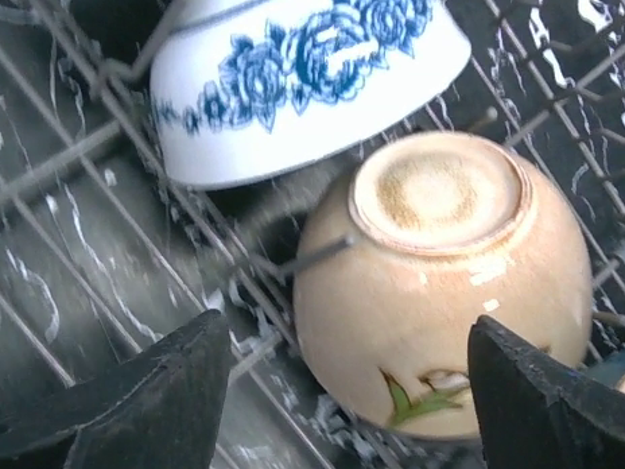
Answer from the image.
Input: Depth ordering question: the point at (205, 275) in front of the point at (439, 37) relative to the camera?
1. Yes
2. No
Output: 2
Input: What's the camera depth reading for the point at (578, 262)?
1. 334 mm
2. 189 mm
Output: 2
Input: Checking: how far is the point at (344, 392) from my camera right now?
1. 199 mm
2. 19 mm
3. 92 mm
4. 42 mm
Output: 1
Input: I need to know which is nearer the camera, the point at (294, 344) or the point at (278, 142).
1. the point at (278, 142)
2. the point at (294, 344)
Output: 1
